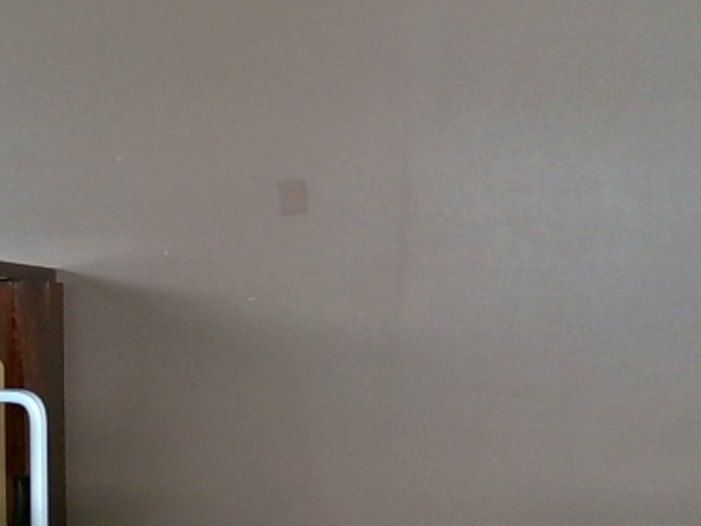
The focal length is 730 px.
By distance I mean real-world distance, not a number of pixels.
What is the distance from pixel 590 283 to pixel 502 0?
0.254 m

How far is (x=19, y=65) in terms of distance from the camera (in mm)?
610

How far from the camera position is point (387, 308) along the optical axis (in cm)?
63.9

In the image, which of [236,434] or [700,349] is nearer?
[236,434]

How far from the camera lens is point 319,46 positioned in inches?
25.20

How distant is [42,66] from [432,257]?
36.8 cm

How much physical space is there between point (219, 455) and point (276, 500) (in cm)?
6.4

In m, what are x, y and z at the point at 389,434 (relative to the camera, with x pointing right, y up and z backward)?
(0.033, -0.151, -0.636)

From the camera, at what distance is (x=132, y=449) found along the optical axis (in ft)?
1.998

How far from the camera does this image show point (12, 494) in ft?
1.515

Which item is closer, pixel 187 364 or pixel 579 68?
pixel 187 364

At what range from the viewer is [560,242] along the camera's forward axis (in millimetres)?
659

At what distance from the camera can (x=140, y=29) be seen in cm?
62.3

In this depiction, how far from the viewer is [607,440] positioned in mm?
659

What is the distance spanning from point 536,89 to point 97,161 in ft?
1.247

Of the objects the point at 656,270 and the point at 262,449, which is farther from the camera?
the point at 656,270

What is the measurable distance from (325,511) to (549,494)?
20.1 centimetres

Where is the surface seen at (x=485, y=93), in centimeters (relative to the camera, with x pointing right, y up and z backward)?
(11.3, 14.3, -65.5)

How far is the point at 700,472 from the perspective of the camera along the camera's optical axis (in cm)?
66.8

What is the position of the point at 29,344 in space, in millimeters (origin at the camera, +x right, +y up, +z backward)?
(-237, -59, -516)

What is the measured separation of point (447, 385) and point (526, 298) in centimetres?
10.2
